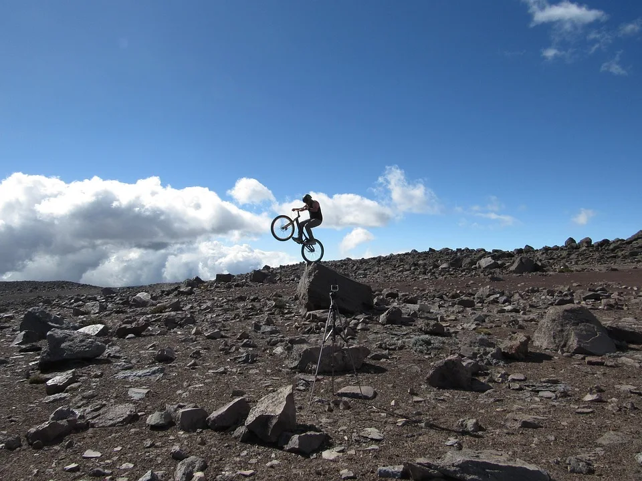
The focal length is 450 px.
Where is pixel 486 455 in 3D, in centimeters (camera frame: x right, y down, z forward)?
(177, 230, 479)

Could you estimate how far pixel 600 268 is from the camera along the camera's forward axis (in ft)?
85.7

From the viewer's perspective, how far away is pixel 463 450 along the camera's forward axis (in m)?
4.98

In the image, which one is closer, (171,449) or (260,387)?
(171,449)

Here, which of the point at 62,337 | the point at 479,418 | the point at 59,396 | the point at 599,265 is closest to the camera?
the point at 479,418

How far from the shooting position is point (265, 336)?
1236 centimetres

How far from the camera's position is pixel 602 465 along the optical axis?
495cm

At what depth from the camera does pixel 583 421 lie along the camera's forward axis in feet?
20.3

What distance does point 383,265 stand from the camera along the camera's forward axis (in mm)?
33125

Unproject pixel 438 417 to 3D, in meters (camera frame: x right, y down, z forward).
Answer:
(1.72, 2.60, 6.55)

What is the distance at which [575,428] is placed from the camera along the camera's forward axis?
598 cm

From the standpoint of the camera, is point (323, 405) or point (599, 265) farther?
point (599, 265)

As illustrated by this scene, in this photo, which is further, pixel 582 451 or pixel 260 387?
pixel 260 387

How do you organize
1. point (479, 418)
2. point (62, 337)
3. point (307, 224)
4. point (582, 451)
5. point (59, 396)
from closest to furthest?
point (582, 451), point (479, 418), point (59, 396), point (62, 337), point (307, 224)

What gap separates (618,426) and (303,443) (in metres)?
4.22

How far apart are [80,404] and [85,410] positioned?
1.48 feet

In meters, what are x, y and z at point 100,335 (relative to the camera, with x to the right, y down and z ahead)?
(-6.38, 2.76, 12.97)

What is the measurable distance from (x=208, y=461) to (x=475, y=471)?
3.02m

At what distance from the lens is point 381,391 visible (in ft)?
25.5

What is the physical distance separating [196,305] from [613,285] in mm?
18119

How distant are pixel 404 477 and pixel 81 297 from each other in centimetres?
2756

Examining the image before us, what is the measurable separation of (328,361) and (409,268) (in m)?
21.6

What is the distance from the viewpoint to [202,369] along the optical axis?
371 inches
